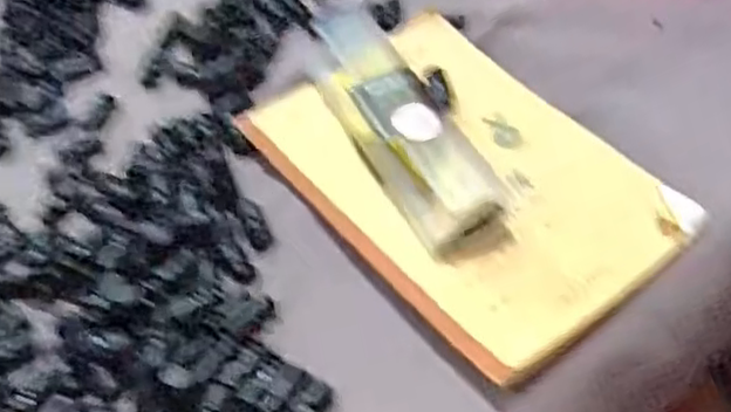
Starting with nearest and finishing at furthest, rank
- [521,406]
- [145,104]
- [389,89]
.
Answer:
[521,406] → [389,89] → [145,104]

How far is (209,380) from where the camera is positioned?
1.149 ft

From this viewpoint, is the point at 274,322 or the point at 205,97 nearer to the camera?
the point at 274,322

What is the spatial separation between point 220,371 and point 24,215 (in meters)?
0.144

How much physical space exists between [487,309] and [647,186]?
0.359ft

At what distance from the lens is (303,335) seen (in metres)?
0.377

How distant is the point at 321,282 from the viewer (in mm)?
395

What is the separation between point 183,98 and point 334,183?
11.6 centimetres

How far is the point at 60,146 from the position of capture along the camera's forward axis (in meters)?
0.450

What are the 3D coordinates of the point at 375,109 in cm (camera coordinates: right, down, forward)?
(0.5, -4.9, 40.4)

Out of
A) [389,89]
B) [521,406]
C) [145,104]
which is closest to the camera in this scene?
[521,406]

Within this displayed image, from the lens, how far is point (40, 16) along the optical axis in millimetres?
516

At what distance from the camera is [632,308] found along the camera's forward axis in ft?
1.249

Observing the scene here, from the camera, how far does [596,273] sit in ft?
1.245

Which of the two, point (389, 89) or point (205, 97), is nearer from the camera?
point (389, 89)

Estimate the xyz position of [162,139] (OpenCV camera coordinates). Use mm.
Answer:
(-113, -37, 446)

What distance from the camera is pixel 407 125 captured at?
0.396 meters

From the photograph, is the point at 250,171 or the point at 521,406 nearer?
the point at 521,406

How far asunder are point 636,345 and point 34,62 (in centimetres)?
38.3

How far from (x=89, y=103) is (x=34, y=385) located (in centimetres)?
18.2

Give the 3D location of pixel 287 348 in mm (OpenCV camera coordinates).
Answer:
(-36, 66, 372)

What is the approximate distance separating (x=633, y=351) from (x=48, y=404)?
0.895ft

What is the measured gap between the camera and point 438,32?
481 millimetres
